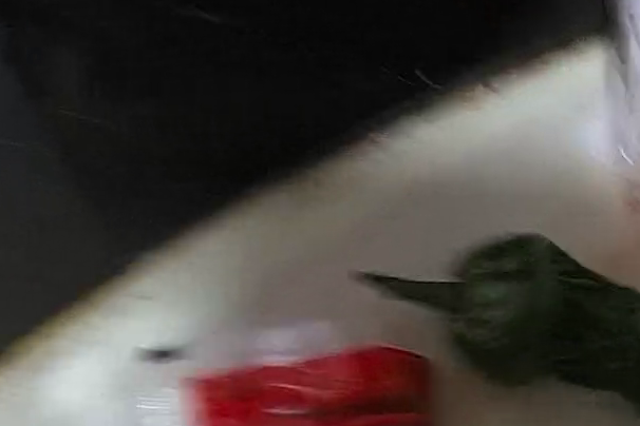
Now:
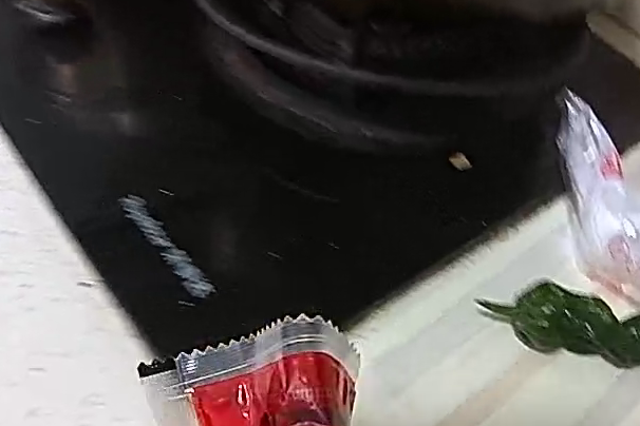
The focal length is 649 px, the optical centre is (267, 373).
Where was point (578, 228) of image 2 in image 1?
[623, 107]
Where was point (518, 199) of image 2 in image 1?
[507, 36]
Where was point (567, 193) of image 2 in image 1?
[612, 37]
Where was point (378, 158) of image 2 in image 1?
out of view
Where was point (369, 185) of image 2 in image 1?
out of view
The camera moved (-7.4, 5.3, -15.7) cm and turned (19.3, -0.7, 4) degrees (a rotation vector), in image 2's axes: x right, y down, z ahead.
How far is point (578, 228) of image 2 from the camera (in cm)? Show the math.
Match in image 1: (623, 107)
Lens distortion: too large to triangulate
Depth ≈ 32.2 cm
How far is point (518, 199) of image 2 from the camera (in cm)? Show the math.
Match in image 1: (507, 36)
Lens distortion: too large to triangulate
Depth ≈ 32.8 cm
